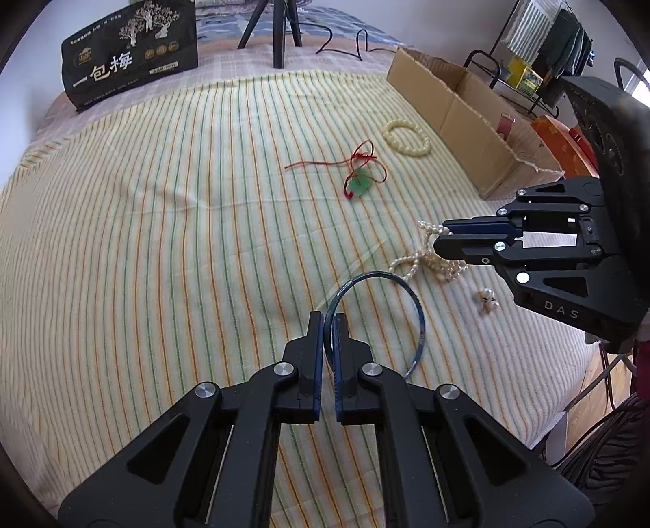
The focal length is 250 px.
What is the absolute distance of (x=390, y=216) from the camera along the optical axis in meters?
0.18

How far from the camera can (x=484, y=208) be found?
0.700ft

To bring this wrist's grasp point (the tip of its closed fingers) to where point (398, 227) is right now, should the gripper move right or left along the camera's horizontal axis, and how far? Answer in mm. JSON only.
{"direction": "right", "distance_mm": 53}

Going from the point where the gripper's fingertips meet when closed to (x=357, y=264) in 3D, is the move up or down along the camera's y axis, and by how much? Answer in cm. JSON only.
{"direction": "up", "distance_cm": 3.0}

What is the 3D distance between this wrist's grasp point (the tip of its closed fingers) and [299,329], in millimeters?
17

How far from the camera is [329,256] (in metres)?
0.16

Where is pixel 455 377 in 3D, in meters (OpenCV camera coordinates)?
(0.085, 0.080, 0.136)

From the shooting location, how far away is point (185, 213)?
0.15 metres

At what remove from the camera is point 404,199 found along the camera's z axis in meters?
0.19

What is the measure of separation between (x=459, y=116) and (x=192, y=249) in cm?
27.7

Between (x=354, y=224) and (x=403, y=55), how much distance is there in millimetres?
277

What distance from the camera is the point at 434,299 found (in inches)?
6.27

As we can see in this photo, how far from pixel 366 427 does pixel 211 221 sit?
0.16 m

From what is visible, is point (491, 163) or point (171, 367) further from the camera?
point (491, 163)

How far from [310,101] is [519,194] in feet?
0.74

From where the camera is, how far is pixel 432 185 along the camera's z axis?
8.18 inches

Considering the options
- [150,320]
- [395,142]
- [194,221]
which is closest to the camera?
[150,320]

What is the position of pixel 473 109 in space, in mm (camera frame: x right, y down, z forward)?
(258, -259, 325)

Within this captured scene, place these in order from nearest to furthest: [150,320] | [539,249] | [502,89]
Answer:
[539,249]
[150,320]
[502,89]

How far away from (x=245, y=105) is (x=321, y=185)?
0.14 meters

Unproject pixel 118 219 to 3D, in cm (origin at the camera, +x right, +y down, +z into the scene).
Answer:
(-15.7, -2.8, 13.9)

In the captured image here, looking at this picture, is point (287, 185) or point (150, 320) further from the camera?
point (287, 185)

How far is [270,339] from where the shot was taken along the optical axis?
13.1 cm

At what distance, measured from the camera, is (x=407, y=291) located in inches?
6.11

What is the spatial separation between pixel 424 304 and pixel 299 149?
15.5cm

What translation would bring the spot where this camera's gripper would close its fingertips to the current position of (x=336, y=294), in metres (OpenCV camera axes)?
(0.006, -0.013, 0.018)

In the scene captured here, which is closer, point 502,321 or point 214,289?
point 214,289
